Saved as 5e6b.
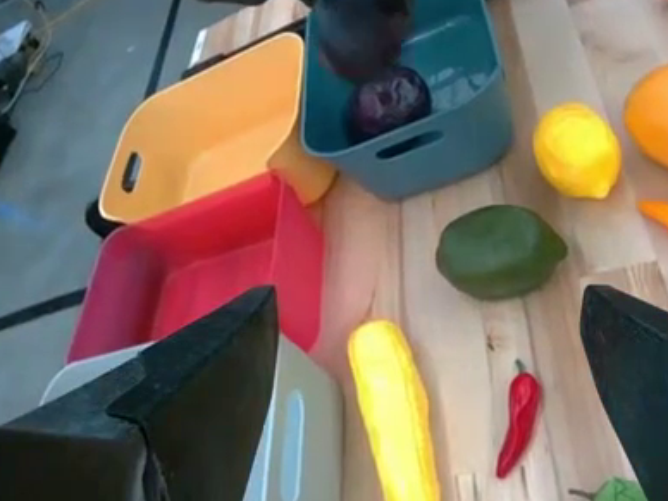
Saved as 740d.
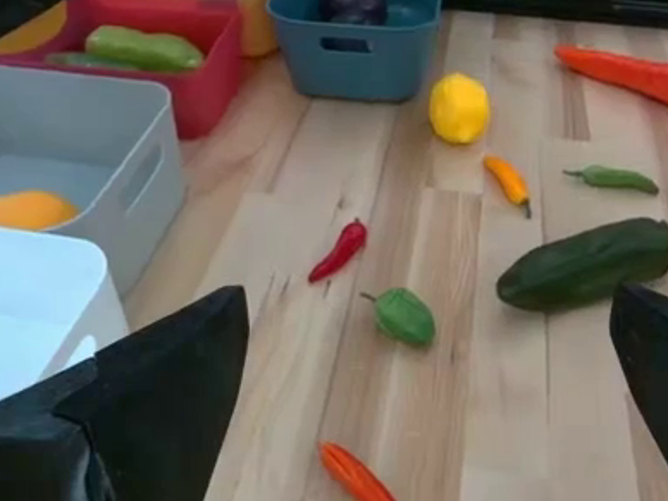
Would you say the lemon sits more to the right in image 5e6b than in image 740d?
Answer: yes
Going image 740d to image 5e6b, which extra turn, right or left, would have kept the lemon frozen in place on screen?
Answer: right
